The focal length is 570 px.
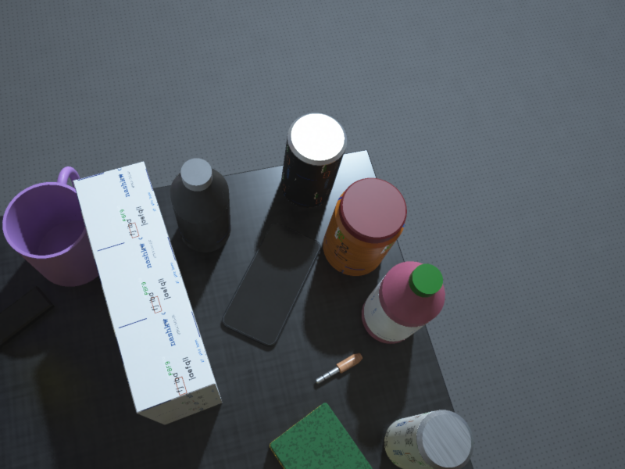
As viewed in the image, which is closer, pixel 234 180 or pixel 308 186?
pixel 308 186

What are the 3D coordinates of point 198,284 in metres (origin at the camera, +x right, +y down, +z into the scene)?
(-0.135, 0.059, 0.671)

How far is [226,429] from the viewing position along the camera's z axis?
61.6cm

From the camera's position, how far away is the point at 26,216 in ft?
2.003

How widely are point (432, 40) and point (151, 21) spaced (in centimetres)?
81.9

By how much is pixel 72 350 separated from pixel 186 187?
0.756ft

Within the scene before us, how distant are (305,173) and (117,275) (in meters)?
0.241

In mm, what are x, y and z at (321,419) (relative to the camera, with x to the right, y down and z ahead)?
(10, 197, 606)

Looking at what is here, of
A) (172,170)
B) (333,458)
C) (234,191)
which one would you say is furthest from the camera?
(172,170)

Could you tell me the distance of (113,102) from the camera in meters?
1.502

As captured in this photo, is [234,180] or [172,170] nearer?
[234,180]

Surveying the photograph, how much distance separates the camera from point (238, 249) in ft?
2.270

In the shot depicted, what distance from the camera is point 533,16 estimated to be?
5.851 ft

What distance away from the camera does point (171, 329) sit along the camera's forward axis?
47.3cm

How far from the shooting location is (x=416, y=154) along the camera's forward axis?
1.551m

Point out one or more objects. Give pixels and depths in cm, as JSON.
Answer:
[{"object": "can", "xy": [430, 441], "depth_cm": 50.6}, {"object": "mug", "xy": [51, 231], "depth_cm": 66.9}, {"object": "jar", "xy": [364, 226], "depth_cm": 58.6}]

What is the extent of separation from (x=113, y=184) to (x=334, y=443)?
34.5 cm

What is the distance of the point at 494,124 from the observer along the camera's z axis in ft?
5.302
